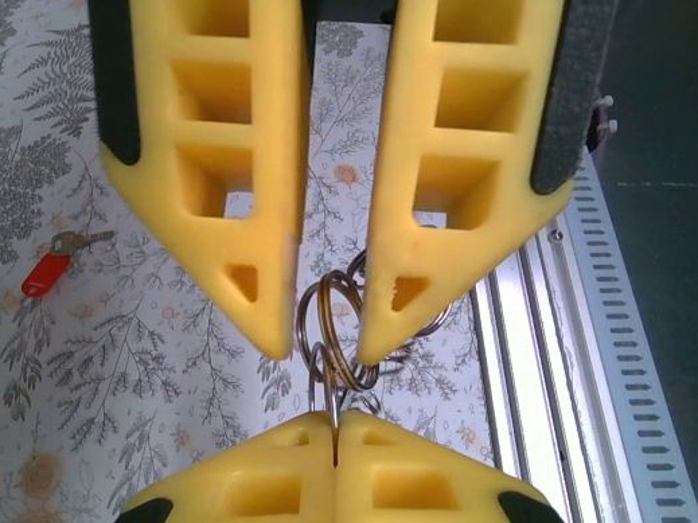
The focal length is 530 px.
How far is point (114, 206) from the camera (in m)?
0.46
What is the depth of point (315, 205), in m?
0.46
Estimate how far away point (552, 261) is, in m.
0.43
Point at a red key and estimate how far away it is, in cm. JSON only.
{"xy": [53, 265], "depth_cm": 42.6}
